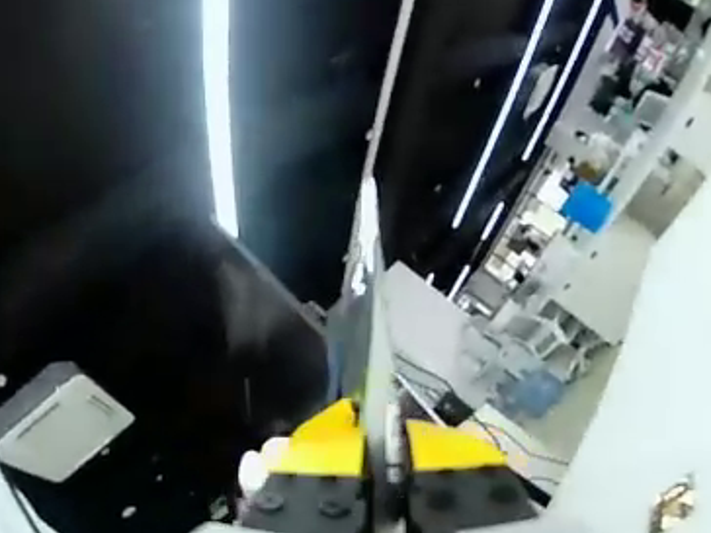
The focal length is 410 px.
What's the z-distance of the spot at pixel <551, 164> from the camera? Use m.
4.937
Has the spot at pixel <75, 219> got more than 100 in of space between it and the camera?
No
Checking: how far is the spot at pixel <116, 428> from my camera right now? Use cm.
258.3
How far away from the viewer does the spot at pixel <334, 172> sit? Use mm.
3198
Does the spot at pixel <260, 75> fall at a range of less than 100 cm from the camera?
No
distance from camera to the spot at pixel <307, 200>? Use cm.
319.1
